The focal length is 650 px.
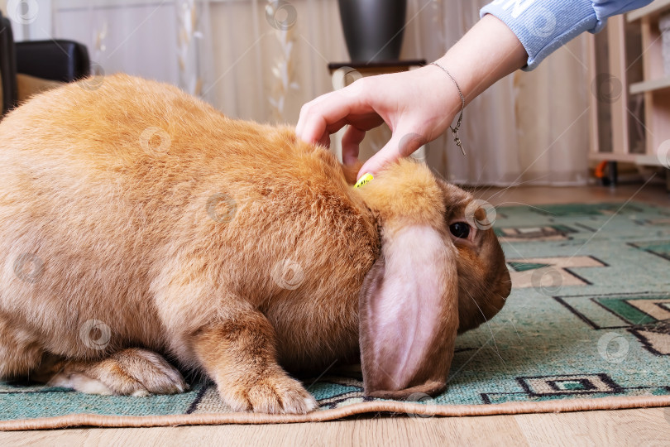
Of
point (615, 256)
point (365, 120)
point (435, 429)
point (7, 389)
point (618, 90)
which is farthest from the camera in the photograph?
point (618, 90)

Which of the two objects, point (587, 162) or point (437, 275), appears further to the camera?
point (587, 162)

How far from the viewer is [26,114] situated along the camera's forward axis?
110 centimetres

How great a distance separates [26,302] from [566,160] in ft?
13.5

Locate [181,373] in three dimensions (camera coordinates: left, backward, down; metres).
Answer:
(0.26, -1.09, 0.25)

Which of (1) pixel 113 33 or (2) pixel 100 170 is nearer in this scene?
(2) pixel 100 170

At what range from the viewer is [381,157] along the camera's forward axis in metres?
1.12

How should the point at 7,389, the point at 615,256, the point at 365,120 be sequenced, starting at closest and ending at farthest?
the point at 7,389 → the point at 365,120 → the point at 615,256

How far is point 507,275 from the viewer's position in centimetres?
115

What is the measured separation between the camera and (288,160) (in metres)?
1.05

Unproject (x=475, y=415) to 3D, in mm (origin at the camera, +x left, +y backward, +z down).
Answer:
(-190, -889, 261)

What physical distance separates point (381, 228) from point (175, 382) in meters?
0.41

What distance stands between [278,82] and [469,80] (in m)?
3.16

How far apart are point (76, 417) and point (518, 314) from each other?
942mm

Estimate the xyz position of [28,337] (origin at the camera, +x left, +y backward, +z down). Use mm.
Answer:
(486, -1037, 180)

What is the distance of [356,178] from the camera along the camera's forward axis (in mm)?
1159

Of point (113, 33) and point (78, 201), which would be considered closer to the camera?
point (78, 201)

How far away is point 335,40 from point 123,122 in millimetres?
3396

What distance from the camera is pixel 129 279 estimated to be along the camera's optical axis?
973 millimetres

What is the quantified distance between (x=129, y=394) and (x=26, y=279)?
0.77 ft

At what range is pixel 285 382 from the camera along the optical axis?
950 millimetres

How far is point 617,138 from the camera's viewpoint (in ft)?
13.1

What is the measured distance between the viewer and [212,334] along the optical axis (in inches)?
37.6
